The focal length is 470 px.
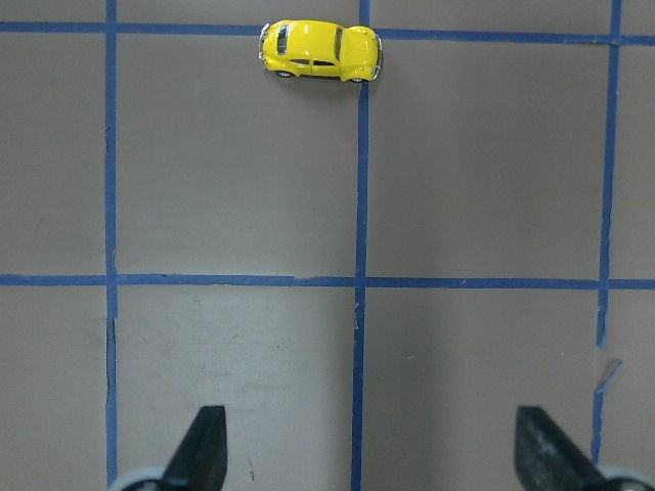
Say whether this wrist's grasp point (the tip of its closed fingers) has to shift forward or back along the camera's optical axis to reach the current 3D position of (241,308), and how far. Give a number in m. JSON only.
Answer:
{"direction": "forward", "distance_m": 0.301}

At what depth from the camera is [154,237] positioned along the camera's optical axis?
457 millimetres

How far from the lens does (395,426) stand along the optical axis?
0.47 meters

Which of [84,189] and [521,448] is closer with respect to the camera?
[521,448]

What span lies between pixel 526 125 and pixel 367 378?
11.56 inches

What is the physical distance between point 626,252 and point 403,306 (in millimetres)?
229

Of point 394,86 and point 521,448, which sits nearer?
point 521,448

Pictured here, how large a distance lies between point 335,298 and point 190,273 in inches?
5.60

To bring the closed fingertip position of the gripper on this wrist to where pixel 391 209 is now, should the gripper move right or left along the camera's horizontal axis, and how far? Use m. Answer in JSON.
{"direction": "right", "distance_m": 0.046}

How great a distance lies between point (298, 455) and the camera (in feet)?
1.54

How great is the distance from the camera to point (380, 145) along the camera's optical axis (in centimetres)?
46.0

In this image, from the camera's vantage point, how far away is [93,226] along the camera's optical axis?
0.46 meters

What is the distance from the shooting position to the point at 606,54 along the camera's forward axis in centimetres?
46.1

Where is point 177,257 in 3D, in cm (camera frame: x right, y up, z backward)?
(-15.0, -1.2, -45.8)

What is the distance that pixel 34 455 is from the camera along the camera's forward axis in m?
0.46

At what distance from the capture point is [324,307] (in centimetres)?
46.4

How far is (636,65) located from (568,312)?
0.825ft

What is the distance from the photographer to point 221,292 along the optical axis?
0.46 m

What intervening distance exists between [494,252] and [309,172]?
19.8 centimetres

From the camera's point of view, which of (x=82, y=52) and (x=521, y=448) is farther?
(x=82, y=52)

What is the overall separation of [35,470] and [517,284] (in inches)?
20.03

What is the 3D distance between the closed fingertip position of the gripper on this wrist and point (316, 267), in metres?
0.30

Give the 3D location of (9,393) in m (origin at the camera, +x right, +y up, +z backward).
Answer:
(-0.314, -0.145, -0.459)

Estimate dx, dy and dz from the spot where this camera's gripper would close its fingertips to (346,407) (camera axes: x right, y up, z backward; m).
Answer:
(0.002, -0.103, -0.307)

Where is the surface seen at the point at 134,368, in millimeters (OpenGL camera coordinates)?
(-192, -121, -461)
